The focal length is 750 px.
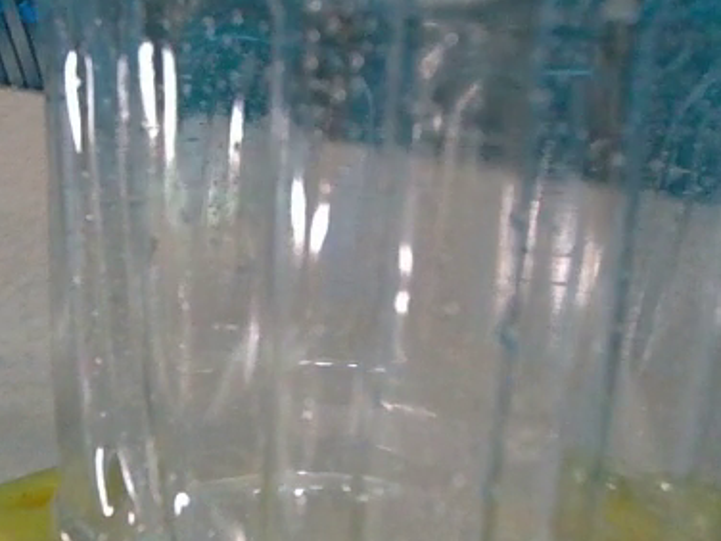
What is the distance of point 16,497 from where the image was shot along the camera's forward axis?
0.079m

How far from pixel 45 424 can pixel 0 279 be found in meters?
0.131

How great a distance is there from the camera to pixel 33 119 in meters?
0.648

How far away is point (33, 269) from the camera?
548 millimetres

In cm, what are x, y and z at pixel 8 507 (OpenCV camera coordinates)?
(-3.6, 2.4, 7.6)

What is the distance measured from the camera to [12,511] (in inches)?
2.95

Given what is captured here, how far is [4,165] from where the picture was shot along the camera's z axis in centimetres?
61.3

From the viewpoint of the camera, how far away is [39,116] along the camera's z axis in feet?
2.142

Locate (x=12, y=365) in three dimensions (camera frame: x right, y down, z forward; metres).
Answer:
(-0.234, 0.064, 0.498)

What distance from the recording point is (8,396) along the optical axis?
0.484 m

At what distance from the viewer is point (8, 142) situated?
630 millimetres

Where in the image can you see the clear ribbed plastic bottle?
(457,227)
